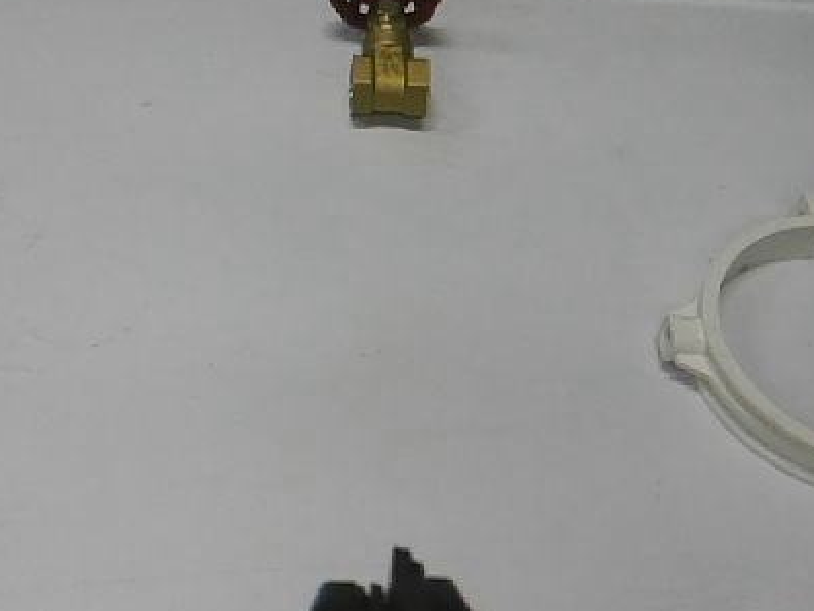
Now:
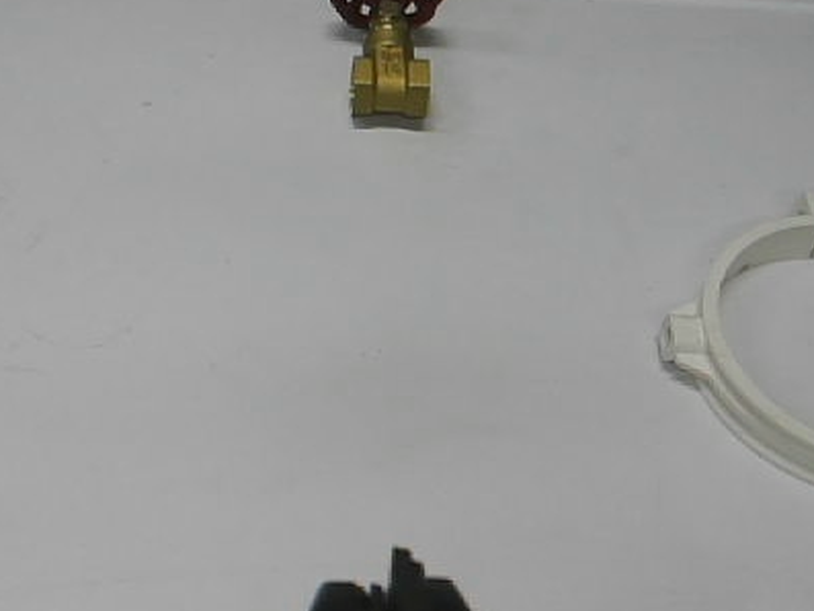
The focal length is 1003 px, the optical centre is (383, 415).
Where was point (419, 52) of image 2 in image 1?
[418, 51]
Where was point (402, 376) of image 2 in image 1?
[401, 376]
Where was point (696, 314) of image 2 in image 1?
[695, 315]
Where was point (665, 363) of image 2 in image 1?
[664, 364]
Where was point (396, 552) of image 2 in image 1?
[396, 552]
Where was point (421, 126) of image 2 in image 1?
[420, 125]
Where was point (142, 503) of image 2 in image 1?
[140, 503]
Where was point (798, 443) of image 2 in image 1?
[798, 444]
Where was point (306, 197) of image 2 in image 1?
[305, 197]
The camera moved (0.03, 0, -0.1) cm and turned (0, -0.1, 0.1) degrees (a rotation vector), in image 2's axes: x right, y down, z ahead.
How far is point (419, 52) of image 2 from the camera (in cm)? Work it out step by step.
Match in image 1: (418, 51)
Lens distortion: small
Without the rotation = (418, 51) rotated by (0, 0.1, -0.1) degrees = (419, 51)
Shift in y = 51 − 52 = -1 px, too small to triangulate
Estimated depth ≈ 48.4 cm
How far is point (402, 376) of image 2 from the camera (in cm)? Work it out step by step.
Match in image 1: (401, 376)
Lens distortion: small
Without the rotation = (401, 376) rotated by (0, 0.1, -0.1) degrees = (403, 376)
Shift in x = 403 − 402 = 1 px, too small to triangulate
Estimated depth ≈ 37.9 cm
